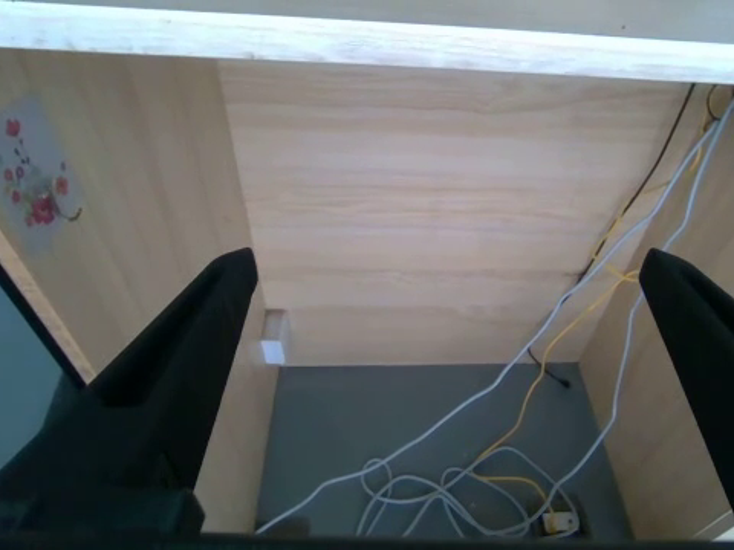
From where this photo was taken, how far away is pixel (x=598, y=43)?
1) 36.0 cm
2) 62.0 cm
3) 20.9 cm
3
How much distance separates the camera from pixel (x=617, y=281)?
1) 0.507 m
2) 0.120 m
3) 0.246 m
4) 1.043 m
4
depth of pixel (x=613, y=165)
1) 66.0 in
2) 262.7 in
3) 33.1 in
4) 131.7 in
3
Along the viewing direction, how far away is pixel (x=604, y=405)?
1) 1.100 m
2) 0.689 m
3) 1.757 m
1
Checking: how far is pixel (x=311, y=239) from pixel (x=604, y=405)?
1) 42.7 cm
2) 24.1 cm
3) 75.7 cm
3
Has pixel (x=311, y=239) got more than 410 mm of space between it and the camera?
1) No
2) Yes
2
